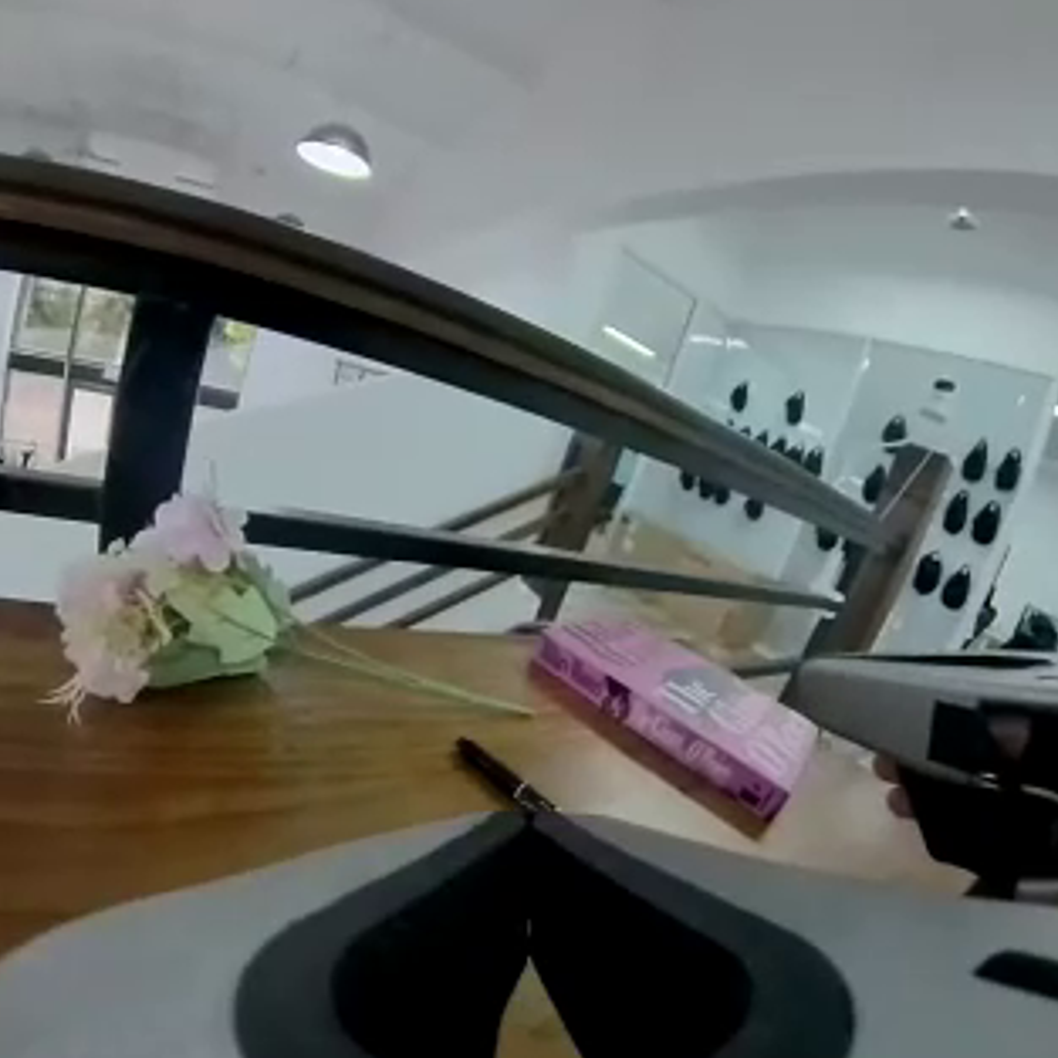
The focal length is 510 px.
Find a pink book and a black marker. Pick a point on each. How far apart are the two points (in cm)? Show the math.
Pink book: pixel (674, 714), depth ~ 38.0 cm
Black marker: pixel (508, 779), depth ~ 28.7 cm
Gap across the image ~ 12.8 cm
Depth gap = 38.0 - 28.7 = 9.3 cm
Total distance = sqrt(gap across the image**2 + depth gap**2) = sqrt(12.8**2 + 9.3**2) = 15.8 cm
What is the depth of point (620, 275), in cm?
344.6
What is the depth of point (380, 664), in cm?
36.8
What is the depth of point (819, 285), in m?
3.244
